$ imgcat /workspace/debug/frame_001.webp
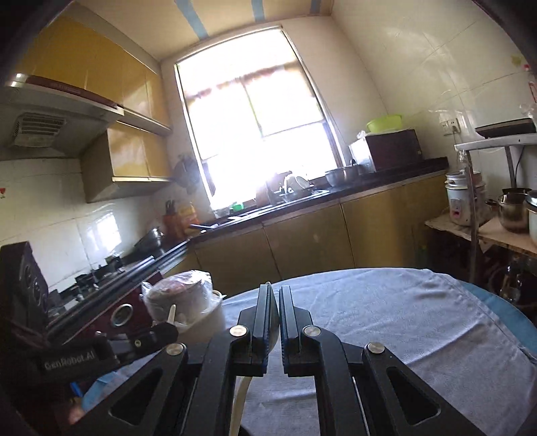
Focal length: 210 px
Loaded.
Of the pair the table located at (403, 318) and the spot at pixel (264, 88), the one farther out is the spot at pixel (264, 88).
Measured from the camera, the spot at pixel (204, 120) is 155.6 cm away.
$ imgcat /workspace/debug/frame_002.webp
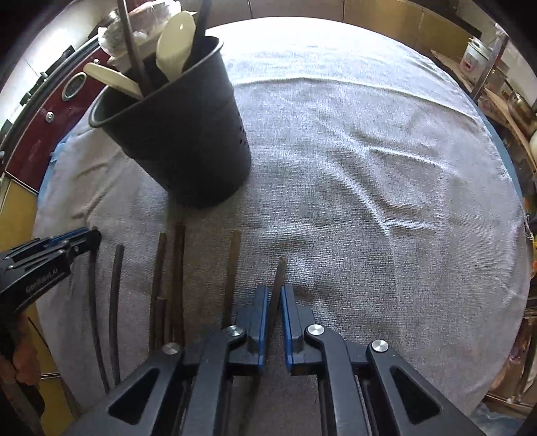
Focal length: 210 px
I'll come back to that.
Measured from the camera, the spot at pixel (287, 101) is 17.8 cm away.
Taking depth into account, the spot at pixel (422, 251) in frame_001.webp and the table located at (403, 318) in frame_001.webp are 105.0 cm apart.
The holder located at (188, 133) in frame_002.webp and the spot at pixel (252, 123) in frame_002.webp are 10.6 cm apart.
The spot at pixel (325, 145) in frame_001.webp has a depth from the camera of 160.4 cm.
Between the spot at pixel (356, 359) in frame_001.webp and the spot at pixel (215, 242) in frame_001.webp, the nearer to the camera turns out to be the spot at pixel (356, 359) in frame_001.webp.
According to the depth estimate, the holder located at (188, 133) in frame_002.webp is 8.5 cm from the camera.
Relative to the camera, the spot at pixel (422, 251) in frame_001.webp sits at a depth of 105.4 cm.
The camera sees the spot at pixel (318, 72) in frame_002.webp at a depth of 19.2 cm.
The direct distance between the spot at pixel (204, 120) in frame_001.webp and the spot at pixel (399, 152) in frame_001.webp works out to 159.7 cm.
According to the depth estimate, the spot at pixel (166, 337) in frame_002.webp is 12.7 cm from the camera.
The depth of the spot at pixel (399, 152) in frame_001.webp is 111.1 cm.
